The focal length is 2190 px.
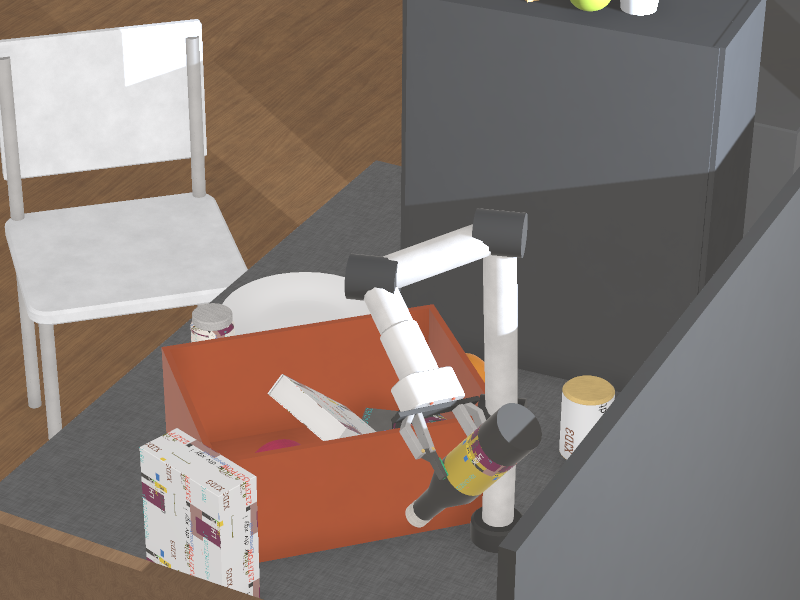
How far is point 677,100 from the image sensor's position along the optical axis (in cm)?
301.2

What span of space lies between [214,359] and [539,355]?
522 mm

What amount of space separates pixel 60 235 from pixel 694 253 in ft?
5.681

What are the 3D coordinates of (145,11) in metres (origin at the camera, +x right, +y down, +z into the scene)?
(-0.767, -0.869, 6.602)

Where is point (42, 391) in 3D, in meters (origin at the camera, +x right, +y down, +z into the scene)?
(-0.781, 0.200, 4.789)

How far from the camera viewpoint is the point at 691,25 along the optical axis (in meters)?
3.017

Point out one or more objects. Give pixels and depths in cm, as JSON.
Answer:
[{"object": "can", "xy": [582, 409], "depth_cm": 306.2}]

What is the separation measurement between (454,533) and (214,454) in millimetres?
382

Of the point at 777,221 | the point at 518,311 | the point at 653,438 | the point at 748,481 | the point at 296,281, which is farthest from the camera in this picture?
the point at 296,281

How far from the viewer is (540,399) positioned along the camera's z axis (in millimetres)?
3261

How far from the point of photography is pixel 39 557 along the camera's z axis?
2.475 meters

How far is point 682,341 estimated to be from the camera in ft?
8.485

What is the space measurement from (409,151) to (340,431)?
516 millimetres

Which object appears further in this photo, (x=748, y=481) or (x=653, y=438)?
(x=748, y=481)

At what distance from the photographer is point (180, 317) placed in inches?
199.33

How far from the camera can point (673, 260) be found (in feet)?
10.285

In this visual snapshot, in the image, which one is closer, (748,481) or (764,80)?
(748,481)

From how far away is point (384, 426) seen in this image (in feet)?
10.282
